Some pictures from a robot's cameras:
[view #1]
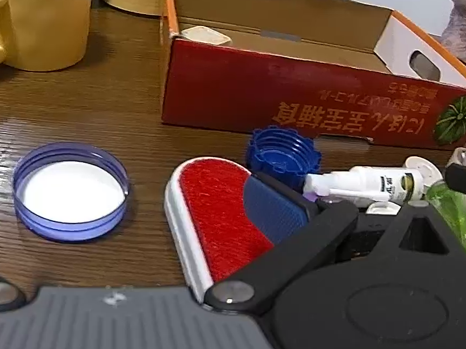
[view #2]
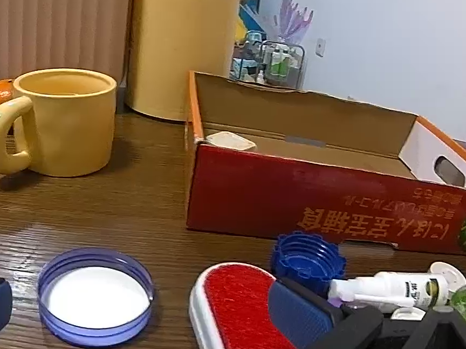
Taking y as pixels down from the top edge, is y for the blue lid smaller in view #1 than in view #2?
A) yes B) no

A) yes

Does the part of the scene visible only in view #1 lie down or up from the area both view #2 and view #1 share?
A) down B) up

A) down

